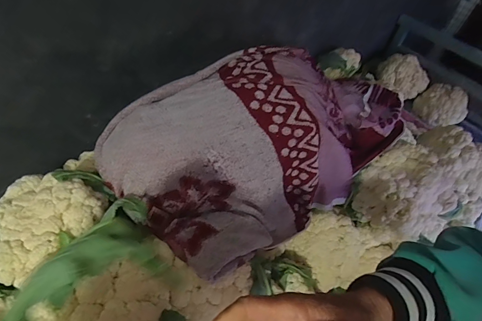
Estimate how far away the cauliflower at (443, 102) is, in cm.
111.2
